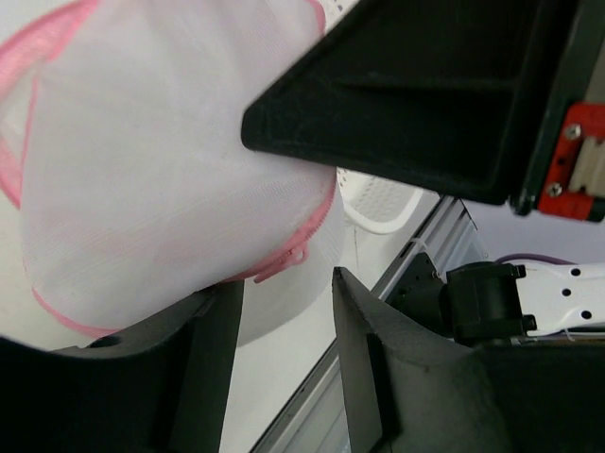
[request] Find the distance between the surface at column 96, row 33 and the camera.
[reply] Approximately 13.3 cm
[request] How far is the surface at column 530, row 291 to the surface at column 502, row 327?
[reply] Approximately 4.2 cm
[request] Camera distance of the surface at column 320, row 350?
[reply] Approximately 36.8 cm
[request] Which object has the greater depth, the surface at column 571, row 256 or the surface at column 502, row 327?
[reply] The surface at column 571, row 256
[request] which is nearer, the surface at column 202, row 274 or the surface at column 530, row 291
[reply] The surface at column 202, row 274
